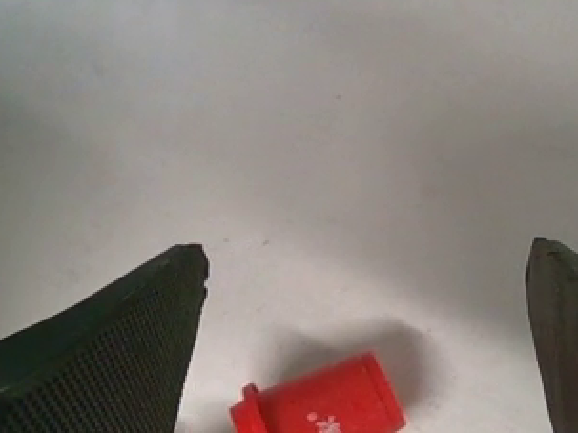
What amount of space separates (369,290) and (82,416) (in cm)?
14.8

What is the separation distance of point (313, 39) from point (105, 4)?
82 millimetres

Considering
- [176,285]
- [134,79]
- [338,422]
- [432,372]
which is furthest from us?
[134,79]

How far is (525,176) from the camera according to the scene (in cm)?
23.0

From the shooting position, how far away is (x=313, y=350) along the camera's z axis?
0.237m

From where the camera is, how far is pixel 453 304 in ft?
0.750

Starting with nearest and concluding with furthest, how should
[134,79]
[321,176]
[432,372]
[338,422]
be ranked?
[338,422] < [432,372] < [321,176] < [134,79]

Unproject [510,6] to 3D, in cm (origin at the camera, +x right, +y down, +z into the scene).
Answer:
(7.4, -7.0, 24.2)

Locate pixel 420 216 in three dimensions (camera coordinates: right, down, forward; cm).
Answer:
(4.2, 0.0, 23.6)

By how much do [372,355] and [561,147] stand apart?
0.088 meters

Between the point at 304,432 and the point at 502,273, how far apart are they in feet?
0.250

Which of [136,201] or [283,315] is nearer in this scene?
[283,315]

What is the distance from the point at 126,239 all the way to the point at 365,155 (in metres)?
0.085

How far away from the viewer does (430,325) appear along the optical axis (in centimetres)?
22.9

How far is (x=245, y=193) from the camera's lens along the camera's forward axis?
0.253 m

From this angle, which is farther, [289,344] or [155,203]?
[155,203]

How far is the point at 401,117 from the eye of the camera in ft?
0.801

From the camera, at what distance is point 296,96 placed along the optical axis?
25.5 centimetres

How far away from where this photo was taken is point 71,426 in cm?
9.3

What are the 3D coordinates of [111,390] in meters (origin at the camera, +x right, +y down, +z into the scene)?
(-0.024, 0.023, 0.106)

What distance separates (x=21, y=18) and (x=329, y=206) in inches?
5.58

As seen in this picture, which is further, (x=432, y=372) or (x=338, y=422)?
(x=432, y=372)

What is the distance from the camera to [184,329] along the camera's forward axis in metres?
0.143
